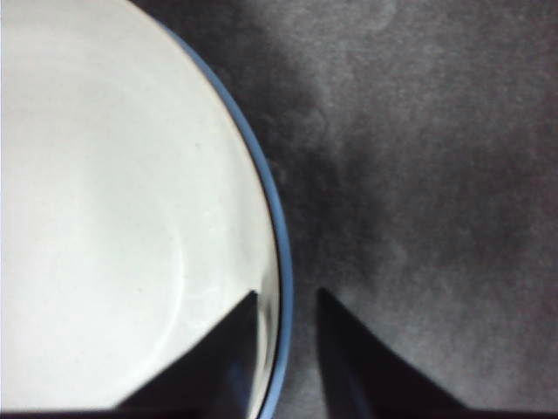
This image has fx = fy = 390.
- dist the spot at pixel (359, 75) to the spot at pixel (26, 40)? Report lengths in cm.
- 12.7 centimetres
- What's the spatial distance between the spot at pixel (144, 98) and the spot at pixel (439, 168)? Report lengths in cm.
- 10.4 centimetres
- In terms of distance from the camera, does the spot at pixel (517, 202) exceed the spot at pixel (26, 40)?
- no
